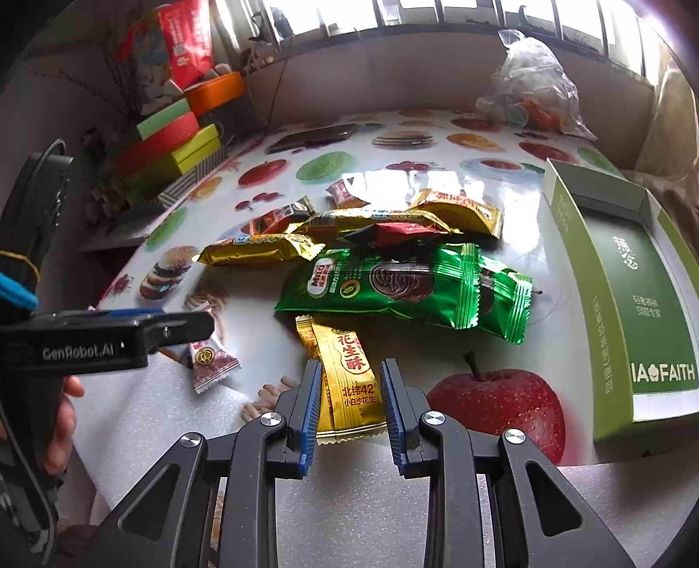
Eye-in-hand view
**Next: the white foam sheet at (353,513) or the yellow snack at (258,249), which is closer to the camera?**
the white foam sheet

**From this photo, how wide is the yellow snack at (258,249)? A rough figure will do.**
approx. 1 in

